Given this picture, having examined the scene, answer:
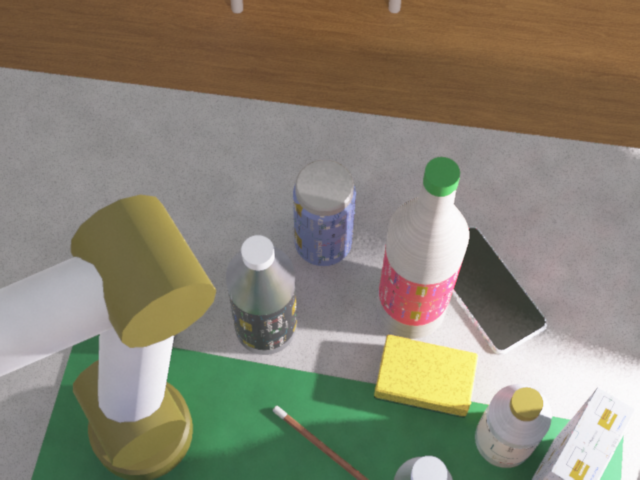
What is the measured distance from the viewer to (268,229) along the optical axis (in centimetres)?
117.4

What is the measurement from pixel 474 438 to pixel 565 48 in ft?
5.151

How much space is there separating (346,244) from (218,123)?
239mm

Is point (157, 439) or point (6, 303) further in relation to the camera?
point (157, 439)

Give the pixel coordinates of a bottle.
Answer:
(513, 425)

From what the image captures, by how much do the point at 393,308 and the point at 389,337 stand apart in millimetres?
38

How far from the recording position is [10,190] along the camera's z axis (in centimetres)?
119.3

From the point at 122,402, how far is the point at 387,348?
0.303m

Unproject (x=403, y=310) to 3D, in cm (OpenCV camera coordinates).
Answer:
(8.6, 7.3, 105.1)

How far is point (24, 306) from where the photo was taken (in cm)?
74.3

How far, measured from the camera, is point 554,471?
2.869ft

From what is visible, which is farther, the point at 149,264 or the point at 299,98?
the point at 299,98

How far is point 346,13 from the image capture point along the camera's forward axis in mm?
2466

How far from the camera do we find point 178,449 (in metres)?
1.026

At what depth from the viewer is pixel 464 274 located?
114.2 cm

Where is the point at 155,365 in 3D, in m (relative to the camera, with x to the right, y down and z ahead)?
(-0.137, 0.105, 0.851)

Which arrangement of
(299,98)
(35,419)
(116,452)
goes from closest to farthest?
(116,452) → (35,419) → (299,98)

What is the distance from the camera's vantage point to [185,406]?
104.5 cm
